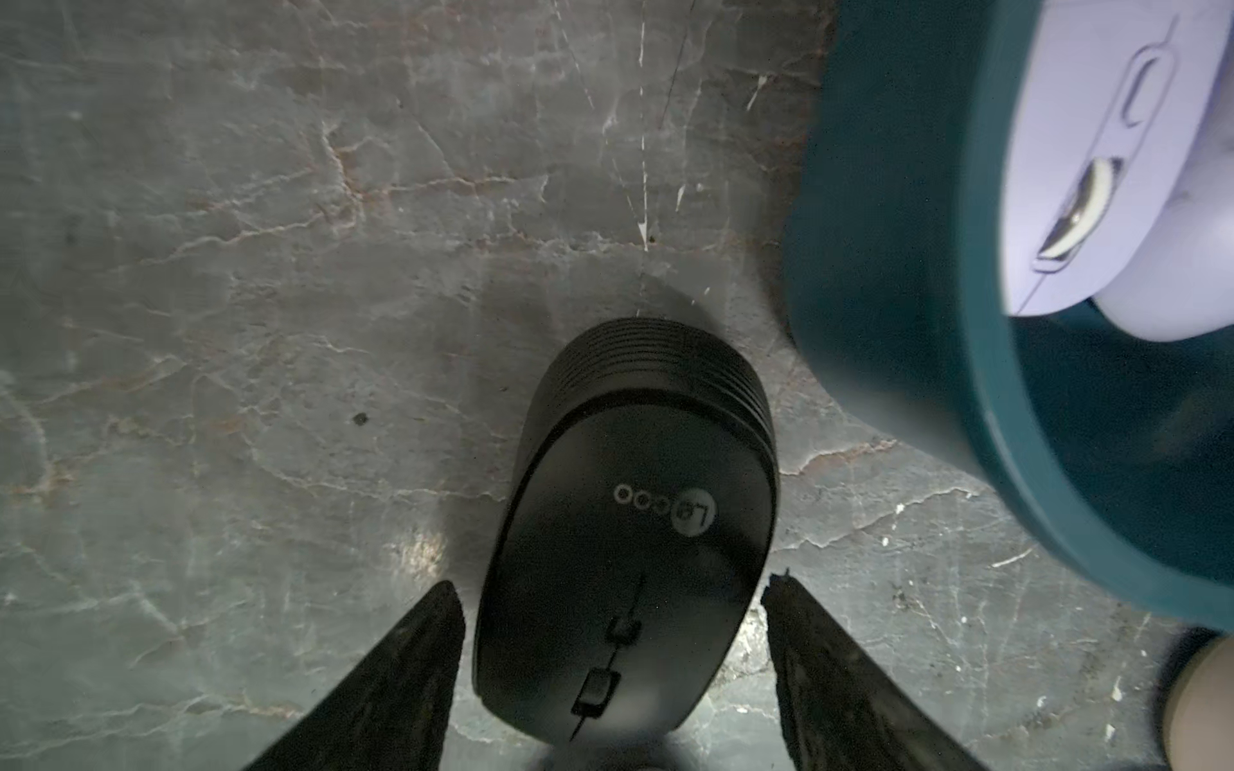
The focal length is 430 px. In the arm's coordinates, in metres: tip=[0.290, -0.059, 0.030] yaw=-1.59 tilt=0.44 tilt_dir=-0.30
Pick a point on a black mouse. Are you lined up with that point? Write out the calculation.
Black mouse: pixel (634, 533)
Going straight down, the gripper lands at: (616, 612)
Offset right in the image ≈ 0.002 m
Offset up in the image ≈ 0.021 m
Image right, in the arm's axes = (cos(yaw), sin(yaw)) = (cos(-1.59), sin(-1.59)) = (-0.019, -1.000)
Image up, in the arm's axes = (-sin(yaw), cos(yaw)) = (1.000, -0.019)
Move = offset right × image right + offset up × image up = 0.002 × (-0.019, -1.000) + 0.021 × (1.000, -0.019) = (0.021, -0.002) m
New position = tip + move = (0.290, -0.059) + (0.021, -0.002) = (0.311, -0.061) m
Distance to move = √(0.021² + (-0.002)²) = 0.021 m
Lined up (within 0.02 m)? 0.021 ≥ 0.02, so no
